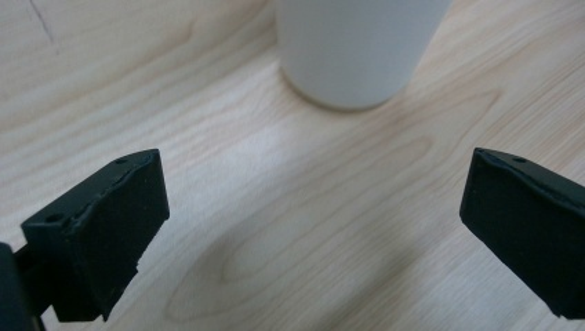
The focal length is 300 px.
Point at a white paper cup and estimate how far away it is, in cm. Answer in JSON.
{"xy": [353, 42], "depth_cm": 11.0}
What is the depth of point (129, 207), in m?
0.07
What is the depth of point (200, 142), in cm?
13.7
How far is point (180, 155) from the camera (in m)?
0.13
